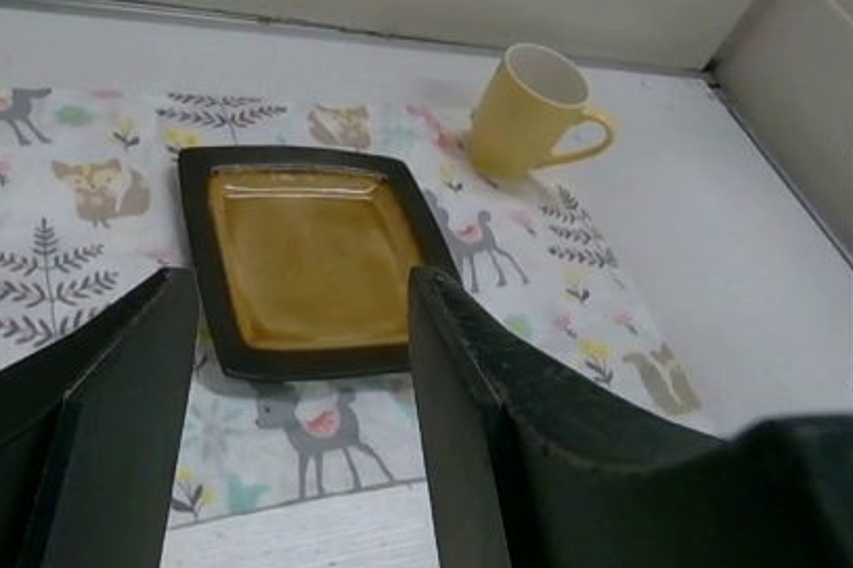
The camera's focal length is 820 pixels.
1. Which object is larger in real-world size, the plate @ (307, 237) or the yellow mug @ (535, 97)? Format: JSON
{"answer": "plate"}
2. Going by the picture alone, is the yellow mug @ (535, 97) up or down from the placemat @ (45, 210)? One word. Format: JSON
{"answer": "up"}
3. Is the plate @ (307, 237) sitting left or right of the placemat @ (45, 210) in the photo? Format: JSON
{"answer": "right"}
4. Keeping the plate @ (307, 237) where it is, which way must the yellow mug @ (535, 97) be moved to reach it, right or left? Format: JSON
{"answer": "left"}
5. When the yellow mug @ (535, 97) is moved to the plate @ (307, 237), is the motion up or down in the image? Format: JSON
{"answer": "down"}
